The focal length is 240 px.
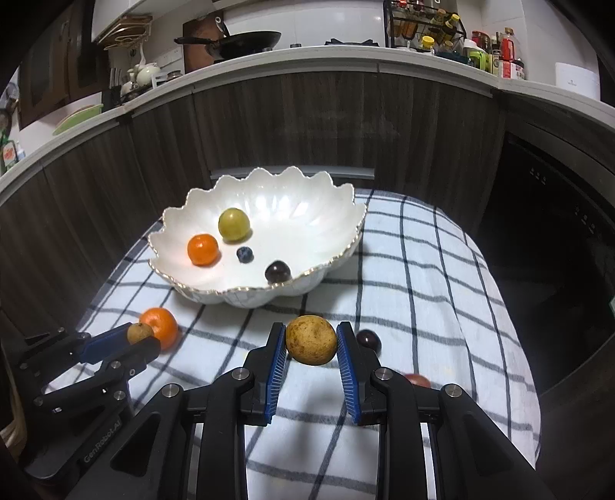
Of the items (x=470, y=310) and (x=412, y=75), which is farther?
(x=412, y=75)

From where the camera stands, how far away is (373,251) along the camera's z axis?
31.5 cm

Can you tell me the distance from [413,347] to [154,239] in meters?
0.327

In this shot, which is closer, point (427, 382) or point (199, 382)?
point (427, 382)

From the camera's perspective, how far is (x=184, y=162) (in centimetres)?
75.8

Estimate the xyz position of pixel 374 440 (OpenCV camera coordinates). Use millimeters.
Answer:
(50, 137, 144)

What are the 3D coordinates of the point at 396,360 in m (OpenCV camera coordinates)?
(0.079, 0.088, 0.196)

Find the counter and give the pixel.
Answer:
[269,57]

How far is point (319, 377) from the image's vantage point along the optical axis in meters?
0.193

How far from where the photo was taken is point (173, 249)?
28.7cm

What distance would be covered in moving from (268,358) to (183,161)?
0.926 meters

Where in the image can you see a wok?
(245,40)

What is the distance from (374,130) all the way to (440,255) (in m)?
0.478

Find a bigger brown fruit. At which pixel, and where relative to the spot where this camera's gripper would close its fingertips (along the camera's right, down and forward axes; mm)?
(311, 340), offset (-1, -1, -22)

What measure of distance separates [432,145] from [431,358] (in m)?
0.636

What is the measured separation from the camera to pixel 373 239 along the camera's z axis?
13.09 inches

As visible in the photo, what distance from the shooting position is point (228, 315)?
0.249m

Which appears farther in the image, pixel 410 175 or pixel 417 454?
pixel 410 175

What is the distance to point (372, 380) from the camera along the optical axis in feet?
0.236

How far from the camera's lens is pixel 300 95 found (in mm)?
553
